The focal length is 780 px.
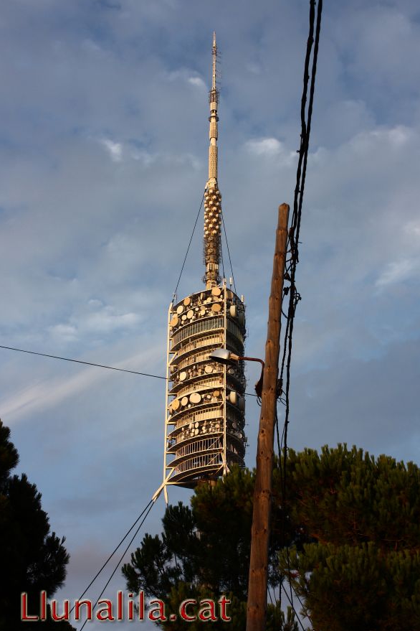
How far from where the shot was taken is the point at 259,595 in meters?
12.6

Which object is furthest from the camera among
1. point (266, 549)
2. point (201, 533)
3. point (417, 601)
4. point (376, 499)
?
point (201, 533)

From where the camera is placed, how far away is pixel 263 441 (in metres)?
13.7

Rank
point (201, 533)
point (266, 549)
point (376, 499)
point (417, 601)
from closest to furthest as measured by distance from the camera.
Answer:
point (266, 549) → point (417, 601) → point (376, 499) → point (201, 533)

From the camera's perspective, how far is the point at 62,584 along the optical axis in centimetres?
3032

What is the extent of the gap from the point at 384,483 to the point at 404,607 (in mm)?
6084

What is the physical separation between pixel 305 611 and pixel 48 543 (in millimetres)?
11125

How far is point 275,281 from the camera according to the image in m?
14.8

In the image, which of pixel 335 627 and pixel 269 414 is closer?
pixel 269 414

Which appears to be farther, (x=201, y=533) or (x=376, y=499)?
(x=201, y=533)

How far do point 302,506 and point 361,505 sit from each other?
339 centimetres

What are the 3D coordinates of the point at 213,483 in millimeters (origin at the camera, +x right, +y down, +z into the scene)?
(179, 7578, 35094)

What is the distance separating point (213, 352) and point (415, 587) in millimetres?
14065

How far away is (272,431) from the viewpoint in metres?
13.7

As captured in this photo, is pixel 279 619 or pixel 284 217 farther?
pixel 279 619

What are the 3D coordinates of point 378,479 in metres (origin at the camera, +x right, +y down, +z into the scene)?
(6.30, 6.16, 29.11)

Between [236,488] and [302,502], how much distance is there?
297 cm

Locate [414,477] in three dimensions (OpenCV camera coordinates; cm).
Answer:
(777, 615, 2948)

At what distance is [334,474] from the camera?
31334 millimetres

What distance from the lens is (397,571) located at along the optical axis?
24.5m

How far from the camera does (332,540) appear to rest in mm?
29657

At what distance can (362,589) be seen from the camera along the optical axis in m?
23.7

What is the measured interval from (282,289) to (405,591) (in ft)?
45.4
